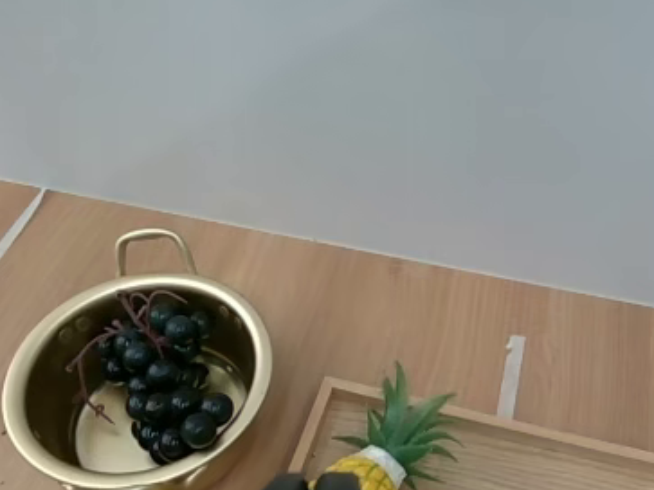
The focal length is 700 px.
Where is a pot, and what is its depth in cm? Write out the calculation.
Location: (44, 366)
Edges: (54, 477), (233, 292)
Apparent size = √((233 - 54)² + (477 - 292)²) = 257 px
Actual size ≈ 15.9 cm
Distance from the camera = focal length × actual size / apparent size = 700 × 15.9 / 257 = 43.3 cm
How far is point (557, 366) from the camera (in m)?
0.535
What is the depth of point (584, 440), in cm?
46.9
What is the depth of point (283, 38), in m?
0.465
